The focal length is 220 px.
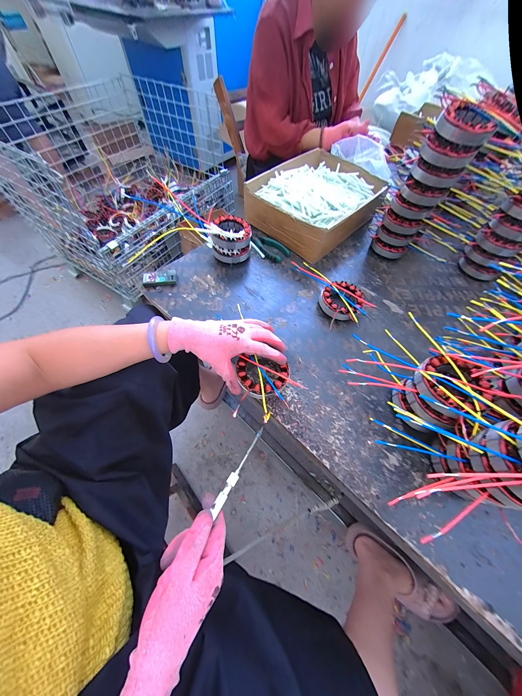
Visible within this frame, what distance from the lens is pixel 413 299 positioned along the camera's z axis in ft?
1.636

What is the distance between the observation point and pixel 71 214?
0.836 meters

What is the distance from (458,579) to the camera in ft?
0.880

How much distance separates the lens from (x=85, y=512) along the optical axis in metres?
0.300

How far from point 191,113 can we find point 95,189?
66.8cm

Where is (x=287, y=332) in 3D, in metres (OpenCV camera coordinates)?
(0.051, -0.030, 0.433)

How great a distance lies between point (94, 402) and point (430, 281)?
0.723m

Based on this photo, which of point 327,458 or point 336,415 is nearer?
point 327,458

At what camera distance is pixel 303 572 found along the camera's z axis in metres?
0.664

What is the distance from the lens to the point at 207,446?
846mm

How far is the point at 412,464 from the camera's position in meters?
0.330

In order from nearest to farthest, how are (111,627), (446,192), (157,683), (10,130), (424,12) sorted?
1. (157,683)
2. (111,627)
3. (446,192)
4. (10,130)
5. (424,12)

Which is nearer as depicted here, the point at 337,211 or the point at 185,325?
the point at 185,325

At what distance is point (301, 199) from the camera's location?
1.605ft

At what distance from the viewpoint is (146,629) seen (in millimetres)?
192

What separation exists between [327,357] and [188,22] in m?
1.784

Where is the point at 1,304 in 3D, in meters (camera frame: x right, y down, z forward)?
(-1.339, -0.223, 1.146)

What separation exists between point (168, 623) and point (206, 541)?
6.2 cm

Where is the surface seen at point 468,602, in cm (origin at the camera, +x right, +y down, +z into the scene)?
(24.2, 29.7, 25.9)

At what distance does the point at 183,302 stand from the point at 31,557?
0.381 meters

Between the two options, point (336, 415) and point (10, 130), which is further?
point (10, 130)

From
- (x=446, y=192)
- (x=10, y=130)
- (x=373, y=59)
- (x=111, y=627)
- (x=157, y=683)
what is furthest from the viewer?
(x=373, y=59)

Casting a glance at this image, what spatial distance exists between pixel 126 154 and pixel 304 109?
3.933ft
